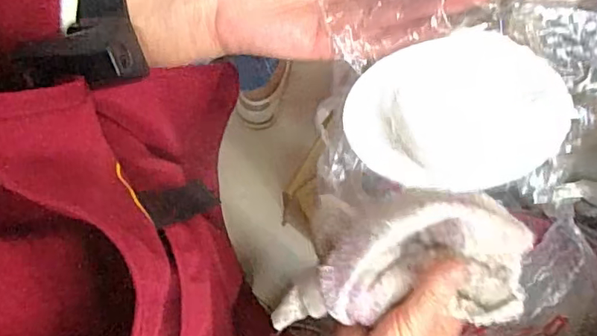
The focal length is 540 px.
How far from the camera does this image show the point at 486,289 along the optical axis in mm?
353

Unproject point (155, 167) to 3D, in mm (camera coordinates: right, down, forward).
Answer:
(-122, -1, 455)

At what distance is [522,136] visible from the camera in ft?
1.010

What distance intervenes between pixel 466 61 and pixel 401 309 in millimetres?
167

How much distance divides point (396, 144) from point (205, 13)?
0.137 m

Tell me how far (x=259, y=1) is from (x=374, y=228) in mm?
159

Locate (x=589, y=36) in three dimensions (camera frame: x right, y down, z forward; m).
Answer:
(0.138, -0.063, 0.257)

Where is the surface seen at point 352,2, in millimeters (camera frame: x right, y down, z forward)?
(30, -93, 297)

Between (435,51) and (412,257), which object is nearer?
(435,51)

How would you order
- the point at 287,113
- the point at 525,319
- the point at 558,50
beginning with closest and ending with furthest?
the point at 558,50
the point at 525,319
the point at 287,113

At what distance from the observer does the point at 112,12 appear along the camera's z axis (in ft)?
0.977

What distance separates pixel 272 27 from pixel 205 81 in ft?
0.918

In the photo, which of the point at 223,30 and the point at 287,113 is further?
the point at 287,113

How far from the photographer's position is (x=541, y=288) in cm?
53.3

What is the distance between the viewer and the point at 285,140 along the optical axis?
2.946ft

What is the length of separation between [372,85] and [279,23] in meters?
0.061

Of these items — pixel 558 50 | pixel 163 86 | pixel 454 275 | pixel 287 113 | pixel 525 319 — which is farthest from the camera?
pixel 287 113

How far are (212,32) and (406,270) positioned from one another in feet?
0.661

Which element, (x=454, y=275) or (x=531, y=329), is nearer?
(x=454, y=275)

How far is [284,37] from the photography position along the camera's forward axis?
0.938 ft

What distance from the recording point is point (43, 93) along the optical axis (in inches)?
8.98

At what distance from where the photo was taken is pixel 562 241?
52.7 cm

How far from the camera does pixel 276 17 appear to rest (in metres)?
0.287
